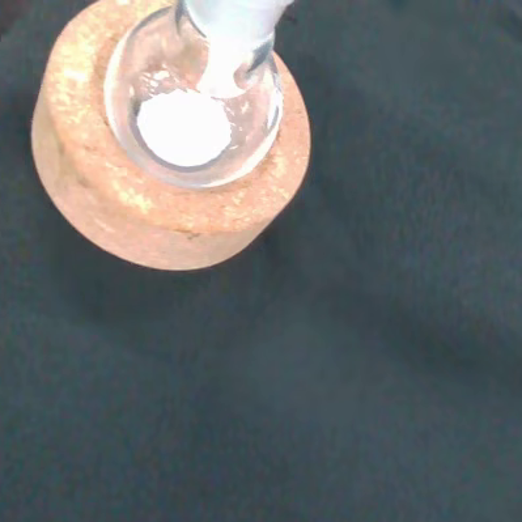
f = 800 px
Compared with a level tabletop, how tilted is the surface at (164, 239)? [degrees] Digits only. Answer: 88
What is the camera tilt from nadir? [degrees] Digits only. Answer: 33
